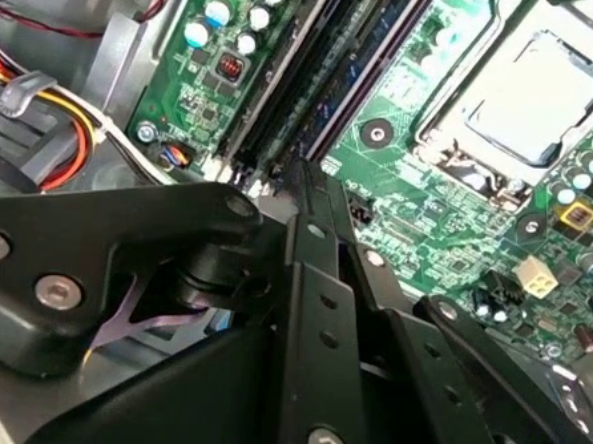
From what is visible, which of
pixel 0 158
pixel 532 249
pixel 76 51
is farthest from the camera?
pixel 532 249

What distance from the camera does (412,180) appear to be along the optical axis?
205 millimetres

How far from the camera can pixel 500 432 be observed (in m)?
0.103

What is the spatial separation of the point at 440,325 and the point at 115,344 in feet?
0.633

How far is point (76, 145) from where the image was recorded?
0.174 meters

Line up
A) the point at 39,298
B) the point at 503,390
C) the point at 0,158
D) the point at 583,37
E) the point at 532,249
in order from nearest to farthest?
the point at 39,298, the point at 503,390, the point at 0,158, the point at 583,37, the point at 532,249

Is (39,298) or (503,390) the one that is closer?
(39,298)

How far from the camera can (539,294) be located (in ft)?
0.714

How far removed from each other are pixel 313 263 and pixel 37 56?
0.151m

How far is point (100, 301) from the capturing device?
7.5cm

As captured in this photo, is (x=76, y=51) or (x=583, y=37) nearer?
(x=583, y=37)

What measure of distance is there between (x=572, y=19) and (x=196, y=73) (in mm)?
124

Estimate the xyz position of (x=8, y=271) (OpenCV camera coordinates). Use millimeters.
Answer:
(-40, 7, 71)

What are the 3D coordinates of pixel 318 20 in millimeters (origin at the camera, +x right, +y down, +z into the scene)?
(7, -64, 167)

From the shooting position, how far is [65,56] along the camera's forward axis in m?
0.195

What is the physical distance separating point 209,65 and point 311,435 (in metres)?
0.145

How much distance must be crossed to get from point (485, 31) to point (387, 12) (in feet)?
0.111

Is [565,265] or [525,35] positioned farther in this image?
[565,265]

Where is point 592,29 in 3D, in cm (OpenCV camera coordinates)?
(9.4, -6.1, 17.1)

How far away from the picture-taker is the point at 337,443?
0.217ft

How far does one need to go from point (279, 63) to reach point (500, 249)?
122 millimetres

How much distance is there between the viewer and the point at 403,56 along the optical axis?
0.181 m

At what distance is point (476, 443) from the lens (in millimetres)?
79
